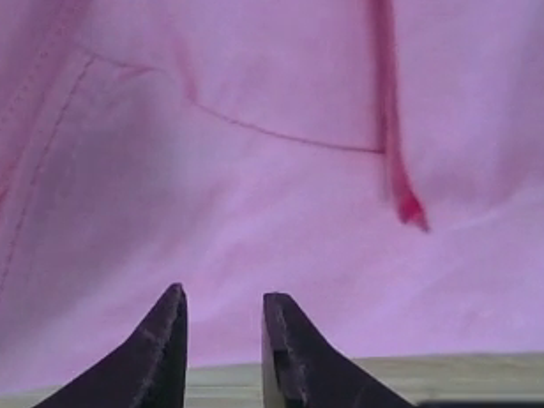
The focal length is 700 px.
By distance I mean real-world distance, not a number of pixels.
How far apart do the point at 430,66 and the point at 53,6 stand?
0.309ft

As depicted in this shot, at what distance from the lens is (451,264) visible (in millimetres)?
234

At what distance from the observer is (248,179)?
175mm

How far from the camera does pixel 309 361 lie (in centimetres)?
10.2

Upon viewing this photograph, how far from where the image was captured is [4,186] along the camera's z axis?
149 mm

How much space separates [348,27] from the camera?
17.4 centimetres

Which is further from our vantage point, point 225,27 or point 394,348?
point 394,348

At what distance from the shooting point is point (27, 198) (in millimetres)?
144

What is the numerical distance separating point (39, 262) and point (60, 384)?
3.6cm

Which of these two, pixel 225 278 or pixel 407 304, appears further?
pixel 407 304

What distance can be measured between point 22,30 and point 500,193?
0.441ft

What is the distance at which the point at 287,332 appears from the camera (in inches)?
4.57

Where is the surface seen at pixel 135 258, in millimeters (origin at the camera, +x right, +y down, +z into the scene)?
(-33, 13, 165)

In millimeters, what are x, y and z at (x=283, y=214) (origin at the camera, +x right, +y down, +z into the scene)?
(3, 3, 187)

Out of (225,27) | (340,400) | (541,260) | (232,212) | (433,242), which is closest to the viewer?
(340,400)

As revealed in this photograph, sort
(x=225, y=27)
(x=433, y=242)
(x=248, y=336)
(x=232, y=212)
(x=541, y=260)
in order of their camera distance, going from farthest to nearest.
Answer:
1. (x=541, y=260)
2. (x=433, y=242)
3. (x=248, y=336)
4. (x=232, y=212)
5. (x=225, y=27)

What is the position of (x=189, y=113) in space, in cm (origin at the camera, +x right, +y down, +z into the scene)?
(-1.9, -2.0, 15.8)

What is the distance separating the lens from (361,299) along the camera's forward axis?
219mm

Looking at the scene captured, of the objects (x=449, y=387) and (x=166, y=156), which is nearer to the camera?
(x=166, y=156)

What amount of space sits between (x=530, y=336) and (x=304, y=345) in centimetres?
19.5

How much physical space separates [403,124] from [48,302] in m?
0.098

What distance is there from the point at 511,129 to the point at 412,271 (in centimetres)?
5.4

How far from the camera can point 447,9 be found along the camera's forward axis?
17.9 cm
